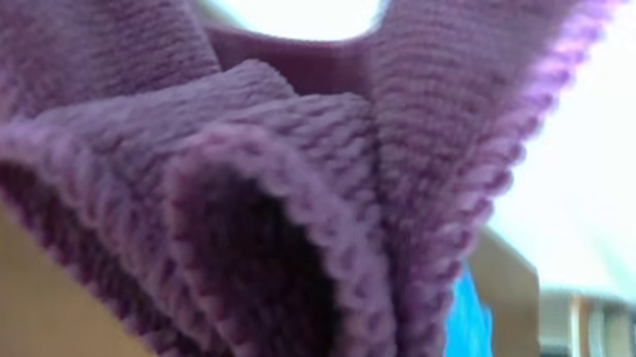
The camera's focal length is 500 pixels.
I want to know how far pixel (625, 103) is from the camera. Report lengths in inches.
20.2 in.
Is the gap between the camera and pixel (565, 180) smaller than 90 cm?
Yes.
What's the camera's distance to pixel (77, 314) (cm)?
28.2 cm.
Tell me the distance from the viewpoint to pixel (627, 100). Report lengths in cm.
50.7 cm.
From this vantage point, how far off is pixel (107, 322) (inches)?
11.6 in.
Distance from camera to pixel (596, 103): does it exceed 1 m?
No.
